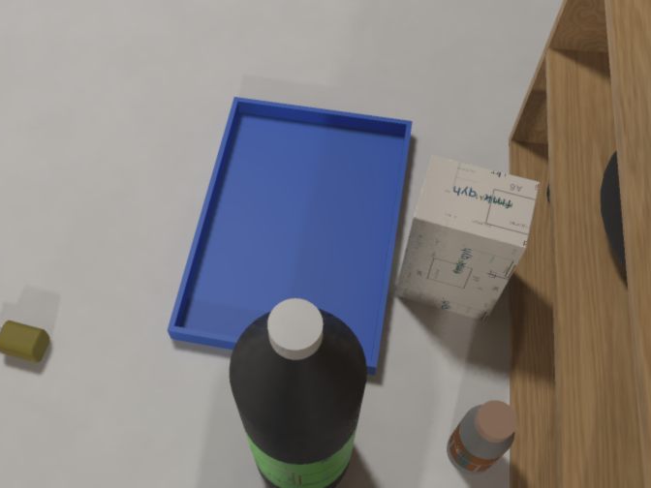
farther item, the tray at (294, 222) vs the box at (466, 236): tray
farther one between the plug at (21, 341) and the bottle at (481, 437): plug
camera depth of the surface at (466, 121) (inches): 33.6
the surface at (379, 183) observed depth (inches): 31.9
the surface at (291, 483) depth (from camera) (inches): 23.2
d(the box at (466, 236), the plug at (21, 341)) (inches): 16.6
